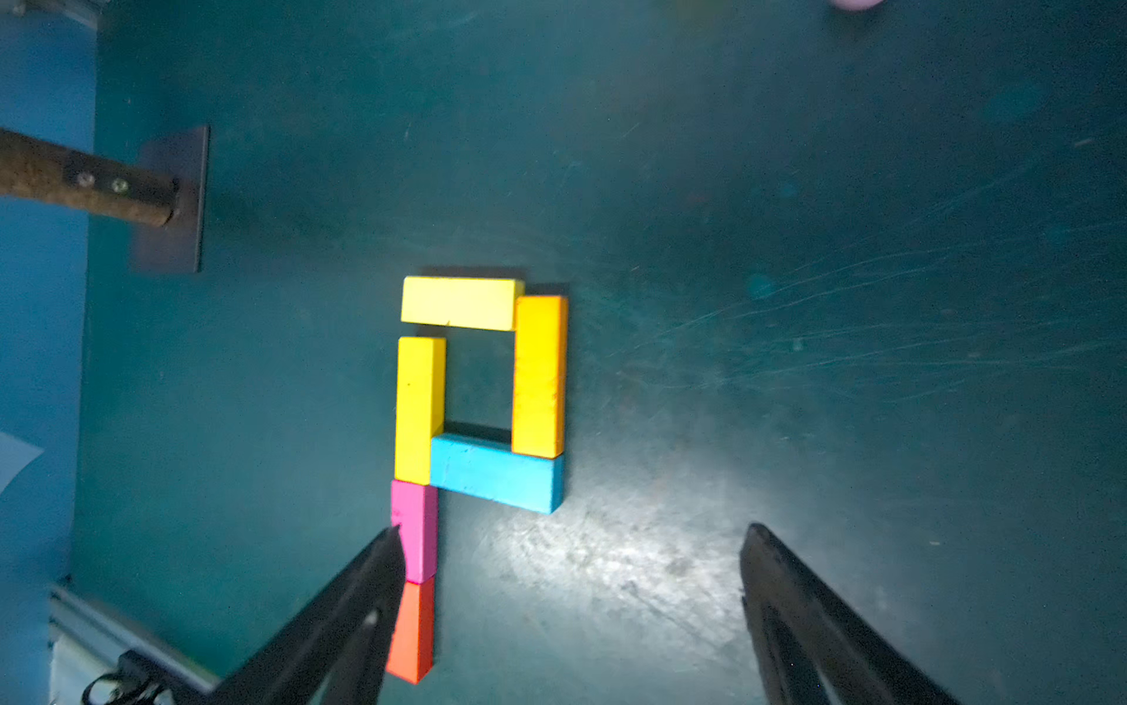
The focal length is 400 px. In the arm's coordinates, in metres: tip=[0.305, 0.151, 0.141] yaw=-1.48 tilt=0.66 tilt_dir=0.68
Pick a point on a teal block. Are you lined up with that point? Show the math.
Teal block: at (475, 466)
Where the gripper would land, going straight down: (661, 455)
Error right in the image ~ -0.114 m
Error up in the image ~ -0.014 m
Image right, in the arm's axes = (cos(yaw), sin(yaw)) = (cos(-1.48), sin(-1.48)) = (0.091, -0.996)
Image up, in the arm's axes = (-sin(yaw), cos(yaw)) = (0.996, 0.091)
Move = error right * image right + error up * image up = -0.114 * (0.091, -0.996) + (-0.014) * (0.996, 0.091) = (-0.024, 0.112) m
Target = tip + move = (0.305, 0.151) + (-0.024, 0.112) = (0.281, 0.263) m
Length of the move = sqrt((-0.024)**2 + 0.112**2) = 0.115 m
Lined up (within 0.02 m)? 0.115 >= 0.02, so no
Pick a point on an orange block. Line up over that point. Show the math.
Orange block: at (412, 642)
Where the gripper would land, going straight down: (661, 455)
Error right in the image ~ -0.164 m
Error up in the image ~ -0.128 m
Image right, in the arm's axes = (cos(yaw), sin(yaw)) = (cos(-1.48), sin(-1.48)) = (0.091, -0.996)
Image up, in the arm's axes = (-sin(yaw), cos(yaw)) = (0.996, 0.091)
Move = error right * image right + error up * image up = -0.164 * (0.091, -0.996) + (-0.128) * (0.996, 0.091) = (-0.142, 0.152) m
Target = tip + move = (0.305, 0.151) + (-0.142, 0.152) = (0.163, 0.303) m
Length of the move = sqrt((-0.142)**2 + 0.152**2) = 0.208 m
Lined up before the move (within 0.02 m)? 0.208 >= 0.02, so no
